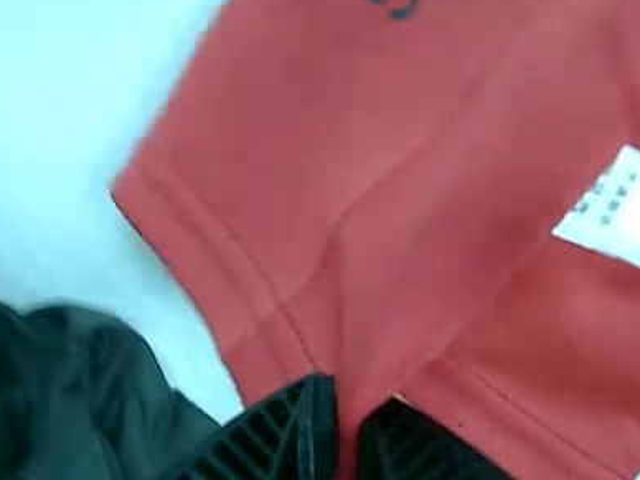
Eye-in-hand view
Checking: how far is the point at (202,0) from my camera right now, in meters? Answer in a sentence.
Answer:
In this image, the depth of the point at (202,0) is roughly 0.197 m.
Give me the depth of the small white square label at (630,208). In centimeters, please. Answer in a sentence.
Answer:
Seen from the camera, the small white square label at (630,208) lies at a depth of 19.0 cm.
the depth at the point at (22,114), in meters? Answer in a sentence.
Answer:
The estimated depth of the point at (22,114) from the camera is 0.212 m.
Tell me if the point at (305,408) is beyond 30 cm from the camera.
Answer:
no
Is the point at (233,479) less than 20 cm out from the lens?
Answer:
yes
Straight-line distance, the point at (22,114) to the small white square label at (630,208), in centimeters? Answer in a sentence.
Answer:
The vector from the point at (22,114) to the small white square label at (630,208) has a length of 16.4 cm.
